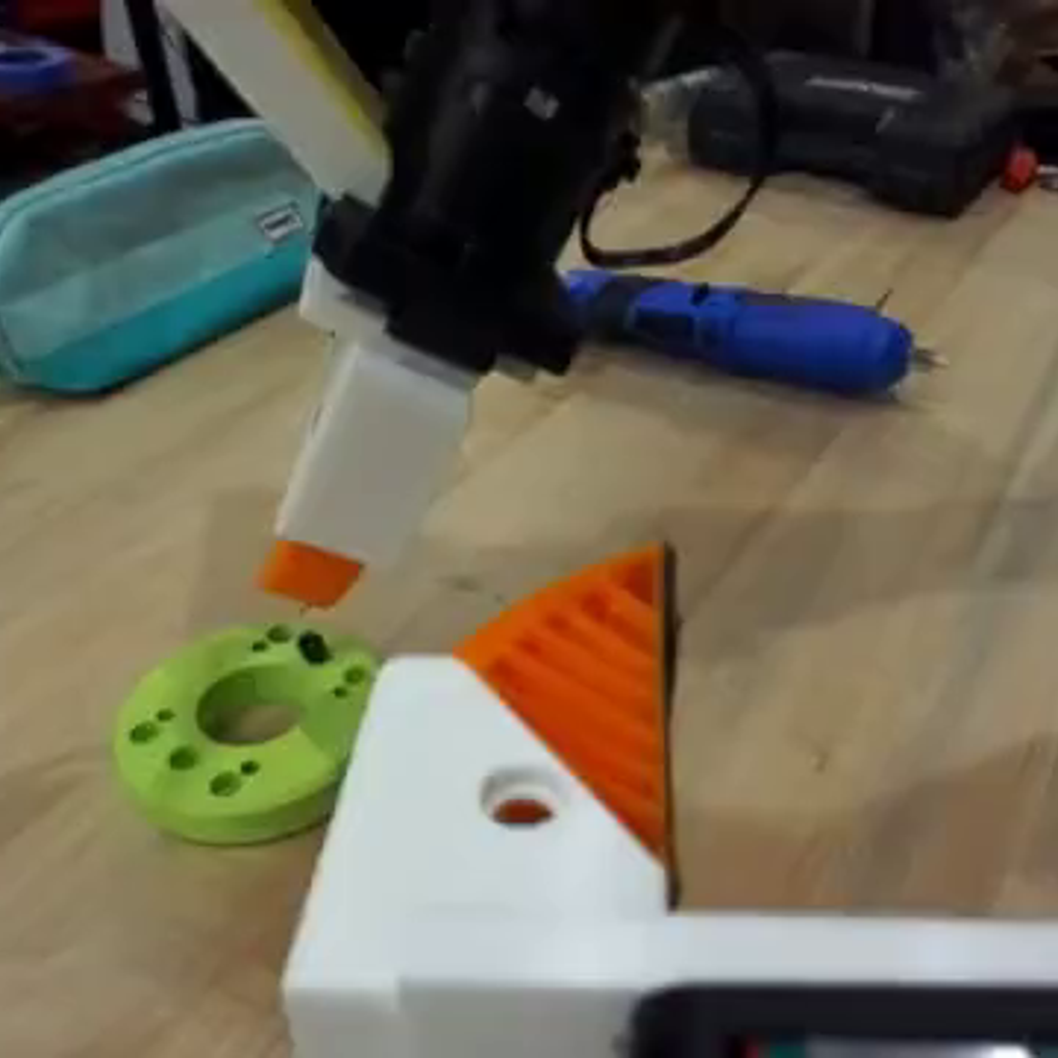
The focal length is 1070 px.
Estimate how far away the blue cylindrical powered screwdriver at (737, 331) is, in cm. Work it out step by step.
Actual size ≈ 4.6 cm
Endpoints: (731, 372), (745, 288)
Size in the image = √((745 - 731)² + (372 - 288)²) = 85 px
Depth = focal length · actual size / size in the image = 1070 · 4.6 / 85 = 57.9 cm
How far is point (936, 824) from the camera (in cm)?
35.5
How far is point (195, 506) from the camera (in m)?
0.483
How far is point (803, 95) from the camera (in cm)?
84.2
